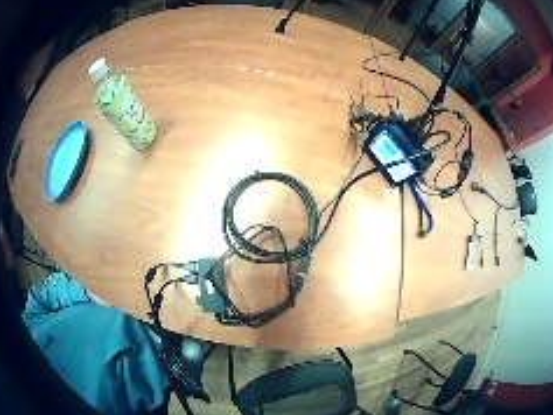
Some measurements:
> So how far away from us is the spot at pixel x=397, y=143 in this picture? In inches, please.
10.4in or so.
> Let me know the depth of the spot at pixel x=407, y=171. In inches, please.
That's 10.9in.
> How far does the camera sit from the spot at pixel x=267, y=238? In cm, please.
Around 30.5cm.
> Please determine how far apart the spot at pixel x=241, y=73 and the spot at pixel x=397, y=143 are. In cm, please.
That's roughly 40.7cm.
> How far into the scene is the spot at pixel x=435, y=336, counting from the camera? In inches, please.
I'd say 35.7in.
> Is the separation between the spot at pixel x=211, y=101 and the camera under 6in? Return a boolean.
false
